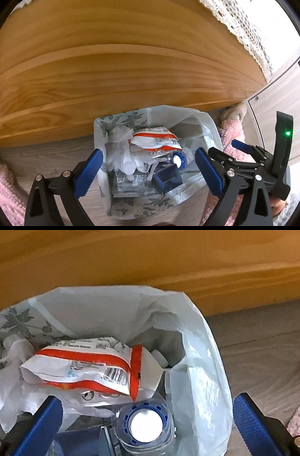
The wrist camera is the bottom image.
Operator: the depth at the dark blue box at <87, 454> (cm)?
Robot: 19.8 centimeters
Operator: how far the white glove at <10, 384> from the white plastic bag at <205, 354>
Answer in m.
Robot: 0.215 meters
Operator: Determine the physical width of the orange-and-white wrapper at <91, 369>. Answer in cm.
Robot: 5.9 centimeters
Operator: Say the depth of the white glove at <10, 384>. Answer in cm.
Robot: 22.3 centimeters
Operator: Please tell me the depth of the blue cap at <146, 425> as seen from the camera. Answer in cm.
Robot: 24.4 centimeters
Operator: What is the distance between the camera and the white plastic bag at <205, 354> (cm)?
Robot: 17.4 centimeters
